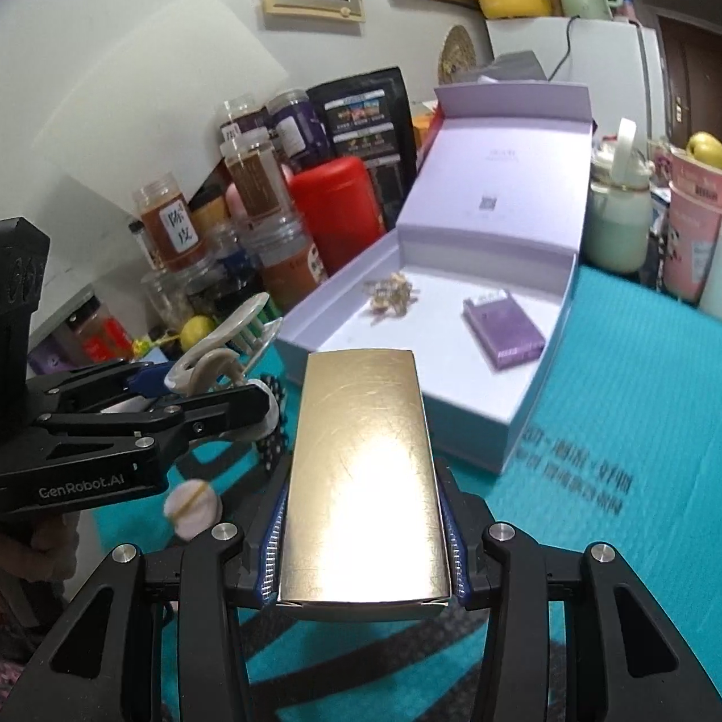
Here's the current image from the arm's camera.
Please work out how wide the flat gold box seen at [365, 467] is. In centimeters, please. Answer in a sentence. A gripper closing on the flat gold box seen at [365, 467] needs an opening of about 4.4 centimeters.
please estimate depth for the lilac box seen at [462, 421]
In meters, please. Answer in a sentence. Looking through the camera, the lilac box seen at [462, 421] is about 0.210 meters away.
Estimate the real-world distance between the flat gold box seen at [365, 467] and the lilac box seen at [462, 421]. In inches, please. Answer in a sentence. The vector from the flat gold box seen at [365, 467] to the lilac box seen at [462, 421] has a length of 4.9 inches.
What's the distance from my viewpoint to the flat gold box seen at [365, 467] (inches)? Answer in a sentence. Measured from the camera, the flat gold box seen at [365, 467] is 4.0 inches away.
